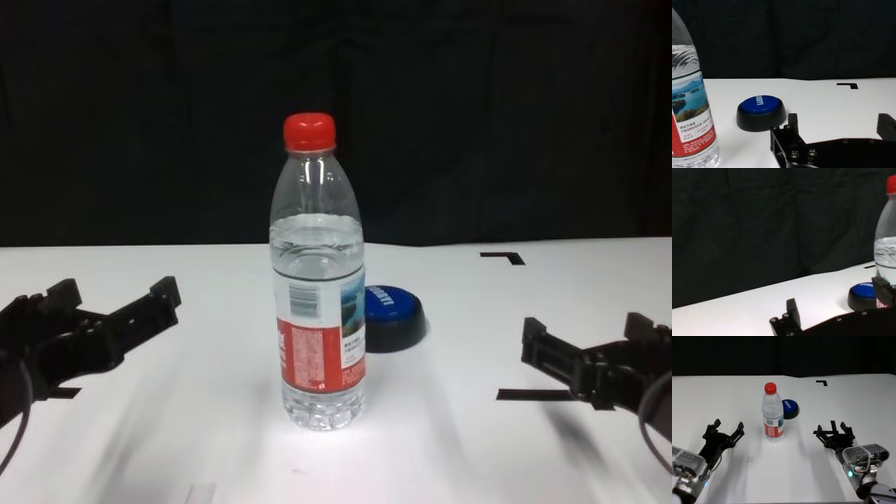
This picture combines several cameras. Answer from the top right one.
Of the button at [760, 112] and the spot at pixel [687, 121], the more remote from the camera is the button at [760, 112].
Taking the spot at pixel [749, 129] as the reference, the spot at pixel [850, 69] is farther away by 0.198m.
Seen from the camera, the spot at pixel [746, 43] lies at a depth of 0.585m.
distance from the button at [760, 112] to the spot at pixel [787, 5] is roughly 0.302m
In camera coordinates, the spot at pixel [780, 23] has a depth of 0.546m.
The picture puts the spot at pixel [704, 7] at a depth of 0.547m.
